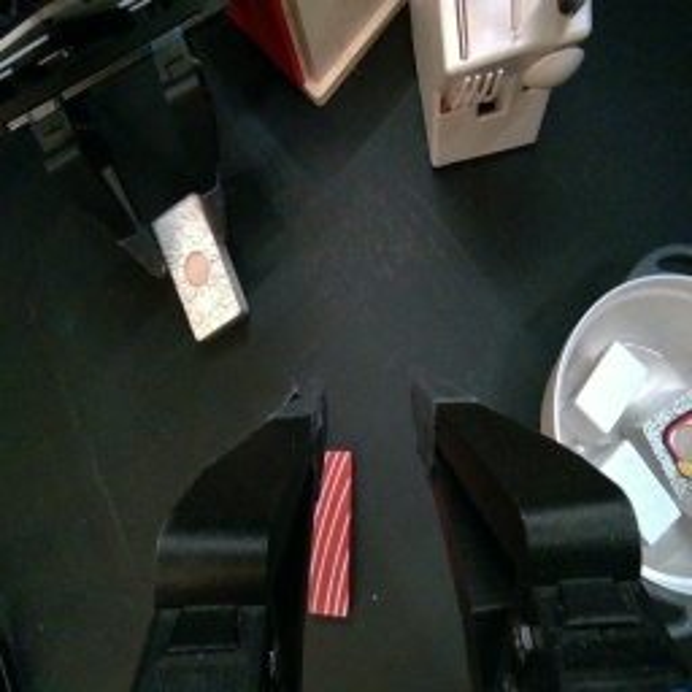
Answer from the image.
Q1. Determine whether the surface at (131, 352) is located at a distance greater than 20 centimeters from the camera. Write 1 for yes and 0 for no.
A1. 1

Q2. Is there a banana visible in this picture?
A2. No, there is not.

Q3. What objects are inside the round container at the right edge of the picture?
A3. Two white blocks and a block with a colourful pattern are inside the round container.

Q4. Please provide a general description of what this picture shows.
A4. The picture shows black gripper fingers over a dark surface with a red striped strip, a second gripper near a silvery block, a cream-coloured toy appliance, and a pale round container holding several blocks.

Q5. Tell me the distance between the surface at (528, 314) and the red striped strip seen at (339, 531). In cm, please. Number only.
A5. 16.7

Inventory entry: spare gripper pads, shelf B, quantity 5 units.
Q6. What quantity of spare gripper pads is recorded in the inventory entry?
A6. The recorded quantity is 5 units.

